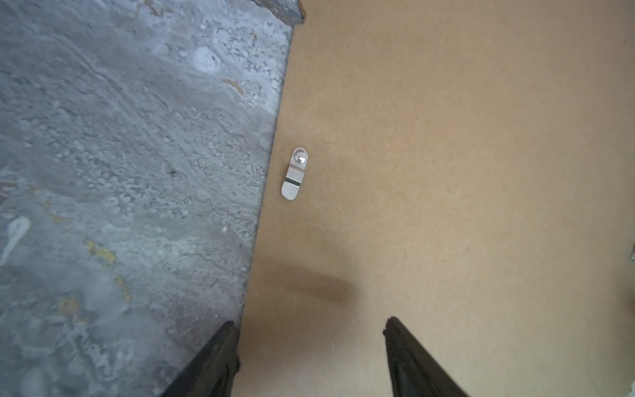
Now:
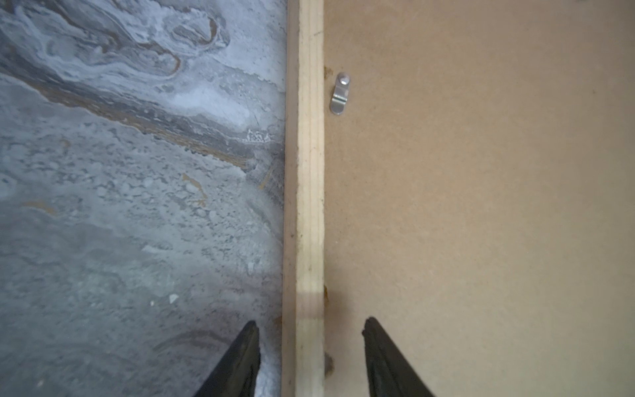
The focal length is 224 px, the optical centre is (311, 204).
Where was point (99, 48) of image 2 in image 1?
out of view
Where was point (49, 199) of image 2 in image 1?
[239, 80]
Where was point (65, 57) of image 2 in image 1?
out of view
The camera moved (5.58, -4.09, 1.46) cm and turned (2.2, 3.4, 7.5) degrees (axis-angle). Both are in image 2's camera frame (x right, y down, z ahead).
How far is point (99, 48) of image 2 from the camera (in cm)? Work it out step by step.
In image 1: out of view, so can't triangulate
Depth ≈ 9.4 cm
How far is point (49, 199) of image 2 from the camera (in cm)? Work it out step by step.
In image 1: (239, 80)
Lens distortion: small, but non-square pixels can throw off triangulation
Depth ≈ 8.5 cm
